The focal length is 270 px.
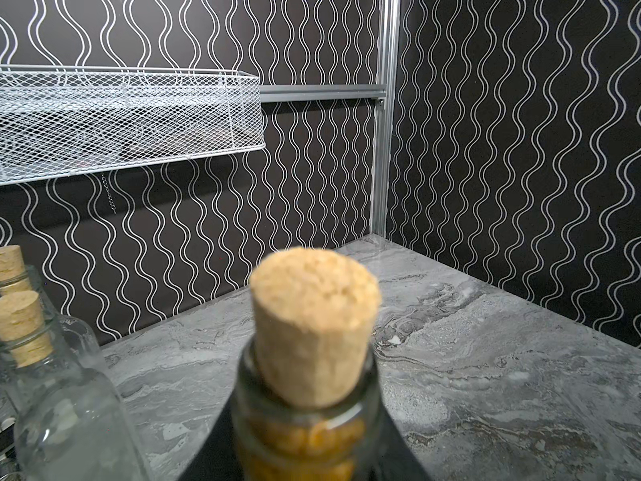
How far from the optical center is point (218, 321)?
0.513m

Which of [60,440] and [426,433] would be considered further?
[426,433]

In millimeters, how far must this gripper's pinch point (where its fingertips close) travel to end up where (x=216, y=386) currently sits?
373

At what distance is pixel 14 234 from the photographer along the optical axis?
39.4cm

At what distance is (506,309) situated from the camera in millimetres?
538

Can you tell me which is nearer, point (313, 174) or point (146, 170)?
point (146, 170)

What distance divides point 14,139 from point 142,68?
0.213m

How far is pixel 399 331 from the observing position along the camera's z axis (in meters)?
0.493

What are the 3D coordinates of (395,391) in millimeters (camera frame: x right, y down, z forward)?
(105, 200, 397)

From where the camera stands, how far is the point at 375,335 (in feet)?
1.593

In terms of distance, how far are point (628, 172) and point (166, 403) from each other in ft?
2.551

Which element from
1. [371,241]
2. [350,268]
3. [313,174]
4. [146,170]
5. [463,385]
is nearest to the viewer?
[350,268]

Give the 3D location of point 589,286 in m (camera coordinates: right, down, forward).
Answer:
(0.505, 0.080, 0.536)

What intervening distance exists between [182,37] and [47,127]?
271 millimetres

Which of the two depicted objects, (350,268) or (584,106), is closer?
(350,268)

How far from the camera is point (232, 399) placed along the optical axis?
6.2cm

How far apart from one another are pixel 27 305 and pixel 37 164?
0.779ft

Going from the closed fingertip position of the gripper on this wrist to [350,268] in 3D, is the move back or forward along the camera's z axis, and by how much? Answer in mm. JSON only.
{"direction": "back", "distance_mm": 41}

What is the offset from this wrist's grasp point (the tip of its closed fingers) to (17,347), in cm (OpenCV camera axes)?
(-16.9, 1.2, 5.1)

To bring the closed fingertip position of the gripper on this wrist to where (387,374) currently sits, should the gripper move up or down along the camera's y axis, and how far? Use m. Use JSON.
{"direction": "down", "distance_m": 0.143}

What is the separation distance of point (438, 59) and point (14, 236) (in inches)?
34.46

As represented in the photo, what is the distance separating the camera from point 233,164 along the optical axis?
1.890ft

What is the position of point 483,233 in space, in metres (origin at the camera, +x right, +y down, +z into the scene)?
(0.389, -0.017, 0.663)

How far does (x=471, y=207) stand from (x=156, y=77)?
68.3 cm

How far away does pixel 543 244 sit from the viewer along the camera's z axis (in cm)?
57.1

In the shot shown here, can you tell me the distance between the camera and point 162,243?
532 mm

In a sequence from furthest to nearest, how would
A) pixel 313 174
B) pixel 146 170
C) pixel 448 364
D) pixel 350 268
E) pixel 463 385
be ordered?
pixel 313 174 → pixel 146 170 → pixel 448 364 → pixel 463 385 → pixel 350 268
